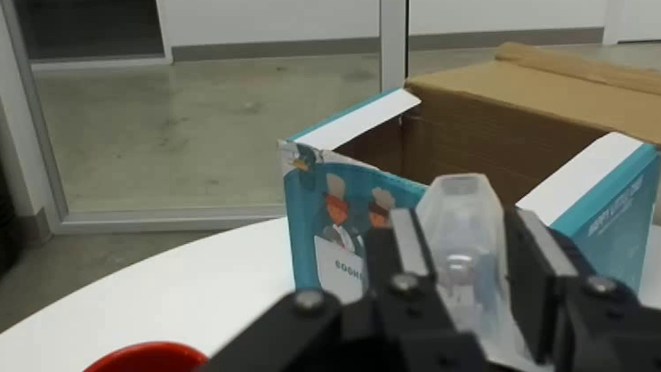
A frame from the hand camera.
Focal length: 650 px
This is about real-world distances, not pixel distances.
The point at <343, 121> and the point at <304, 36> sit about 164.1 cm from each other.
The nearer to the camera, of the point at <222, 117> and the point at <612, 146>, is the point at <612, 146>.
The offset in depth of the point at <343, 121> relative to the point at <597, 367> is 41.8 cm.
As for the point at <655, 275> and the point at <304, 36>, the farther away is the point at <304, 36>.
The range from the camera to the point at <228, 182> is 240.0 cm.
From the point at <597, 367> to the point at <222, 117> it is 249.9 cm.
